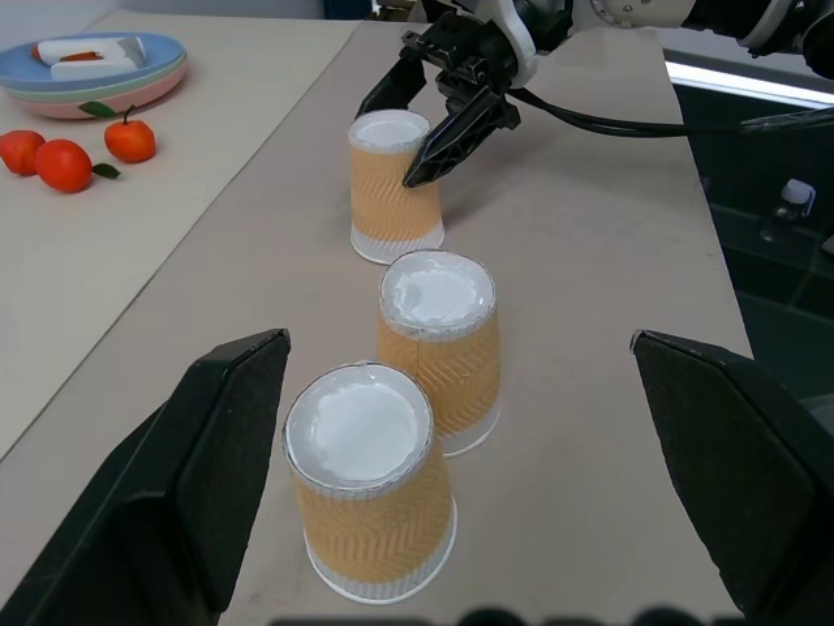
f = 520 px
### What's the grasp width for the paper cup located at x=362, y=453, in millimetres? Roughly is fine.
53 mm

